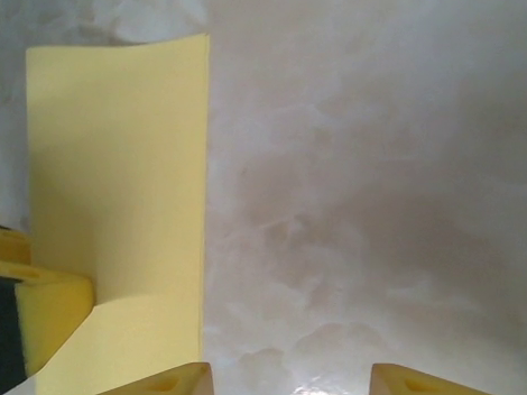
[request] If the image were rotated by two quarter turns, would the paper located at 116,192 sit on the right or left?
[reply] right
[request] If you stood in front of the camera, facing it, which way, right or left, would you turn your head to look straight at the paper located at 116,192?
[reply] right
